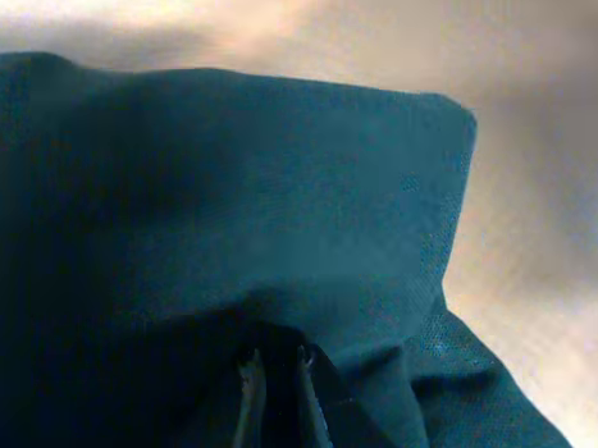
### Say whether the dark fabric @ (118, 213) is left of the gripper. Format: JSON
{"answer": true}

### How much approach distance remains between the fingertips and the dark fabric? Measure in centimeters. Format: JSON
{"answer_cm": 4.4}

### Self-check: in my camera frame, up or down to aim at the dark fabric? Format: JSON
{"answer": "up"}

